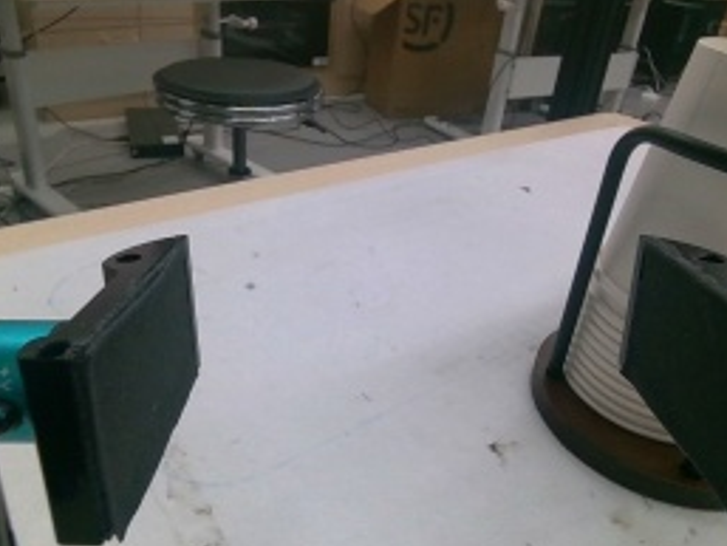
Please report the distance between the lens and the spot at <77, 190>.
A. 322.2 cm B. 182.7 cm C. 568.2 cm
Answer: B
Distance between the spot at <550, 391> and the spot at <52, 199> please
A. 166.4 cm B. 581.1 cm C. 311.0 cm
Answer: A
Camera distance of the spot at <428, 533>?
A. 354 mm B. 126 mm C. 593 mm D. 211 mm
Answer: D
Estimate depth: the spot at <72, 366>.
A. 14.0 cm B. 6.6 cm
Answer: B
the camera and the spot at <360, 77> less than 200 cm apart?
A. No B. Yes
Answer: A
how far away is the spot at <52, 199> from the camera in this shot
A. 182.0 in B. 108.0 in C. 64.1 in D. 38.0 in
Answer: C
